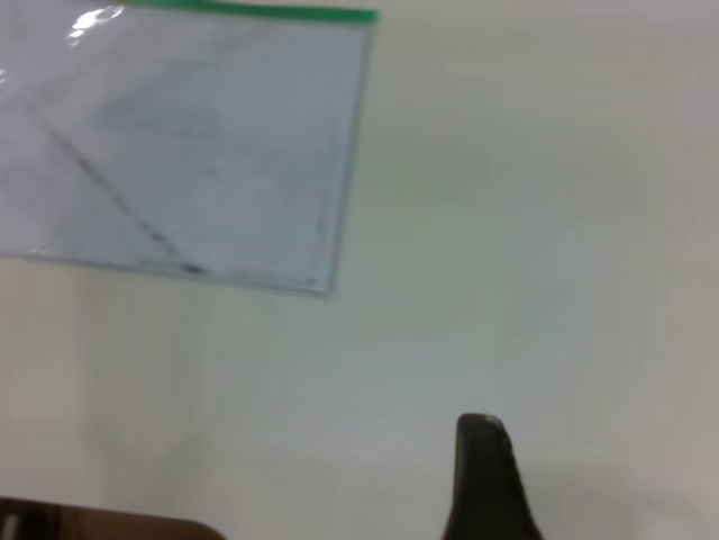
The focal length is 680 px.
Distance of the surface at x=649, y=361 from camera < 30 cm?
No.

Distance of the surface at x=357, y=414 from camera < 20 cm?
No.

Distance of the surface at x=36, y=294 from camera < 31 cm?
No.

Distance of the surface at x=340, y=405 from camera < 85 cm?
Yes.

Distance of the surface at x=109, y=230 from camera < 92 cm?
Yes.

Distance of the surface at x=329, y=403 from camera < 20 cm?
No.

